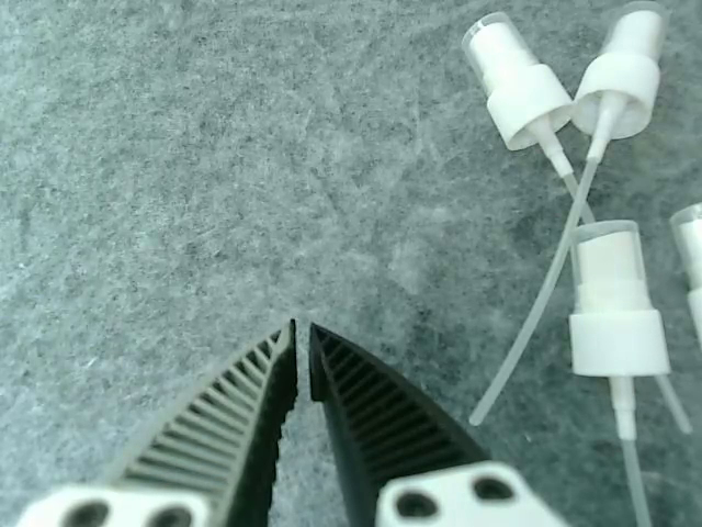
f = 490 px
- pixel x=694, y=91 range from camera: 172 mm
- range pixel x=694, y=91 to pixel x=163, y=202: 192 mm
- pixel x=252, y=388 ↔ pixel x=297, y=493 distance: 61 mm
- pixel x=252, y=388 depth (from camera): 103 mm
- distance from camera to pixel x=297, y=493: 147 mm
